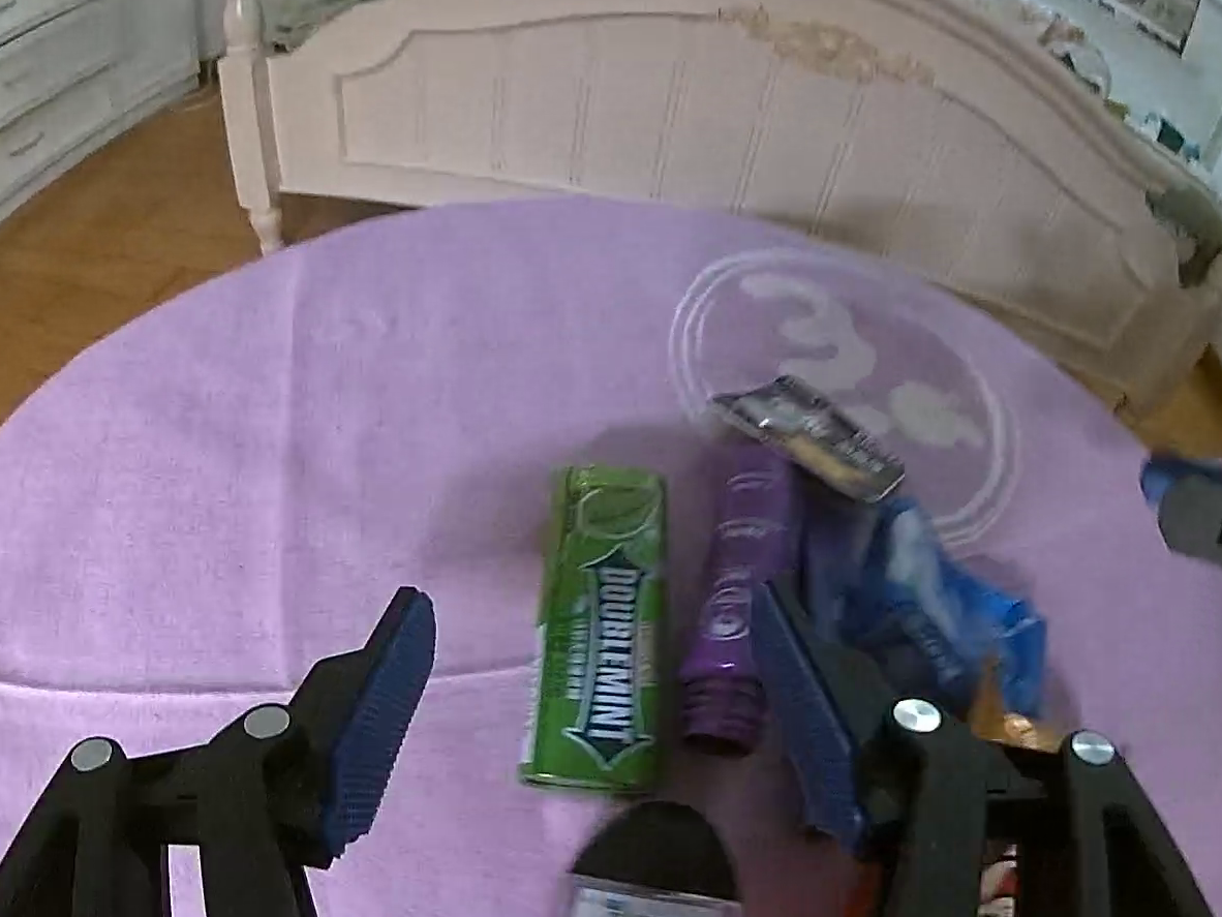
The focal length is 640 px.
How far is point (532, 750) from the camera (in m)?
0.122
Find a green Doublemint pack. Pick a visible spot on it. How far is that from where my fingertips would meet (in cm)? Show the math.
Where the fingertips would meet: at (591, 602), depth ≈ 13.1 cm
Green Doublemint pack: at (602, 627), depth ≈ 14.0 cm
Ahead = object depth - fingertip depth = 14.0 - 13.1 = 0.9 cm
Right of the fingertips ≈ 0.2 cm
Down from the fingertips ≈ 0.8 cm
Distance = √(ahead² + right² + down²) = √(0.9² + 0.2² + 0.8²) = 1.2 cm
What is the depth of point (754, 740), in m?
0.132
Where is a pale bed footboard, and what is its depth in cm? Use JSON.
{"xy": [710, 89], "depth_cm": 83.0}
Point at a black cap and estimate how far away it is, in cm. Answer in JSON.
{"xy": [655, 850], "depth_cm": 11.4}
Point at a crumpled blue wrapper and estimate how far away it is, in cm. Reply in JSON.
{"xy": [927, 595], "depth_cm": 14.1}
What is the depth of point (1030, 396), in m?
0.246
